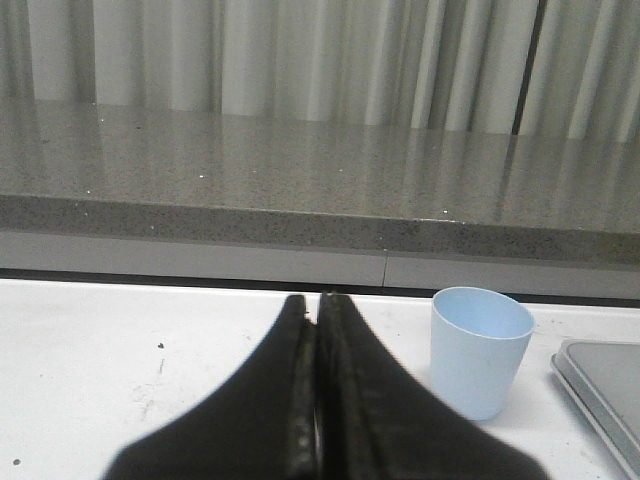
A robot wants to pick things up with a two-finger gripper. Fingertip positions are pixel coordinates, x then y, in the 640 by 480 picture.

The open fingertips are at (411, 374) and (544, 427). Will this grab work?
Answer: No

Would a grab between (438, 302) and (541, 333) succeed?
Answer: No

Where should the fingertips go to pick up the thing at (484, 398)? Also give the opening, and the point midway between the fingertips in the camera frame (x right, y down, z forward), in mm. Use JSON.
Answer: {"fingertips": [[419, 326], [536, 358]], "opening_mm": 90, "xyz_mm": [124, 99, 394]}

